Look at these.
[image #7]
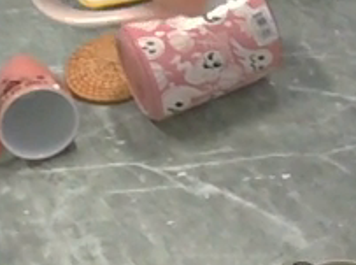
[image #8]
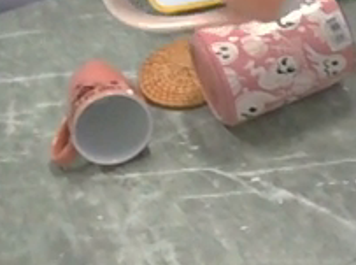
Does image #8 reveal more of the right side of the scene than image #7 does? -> no
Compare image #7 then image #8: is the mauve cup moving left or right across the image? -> right
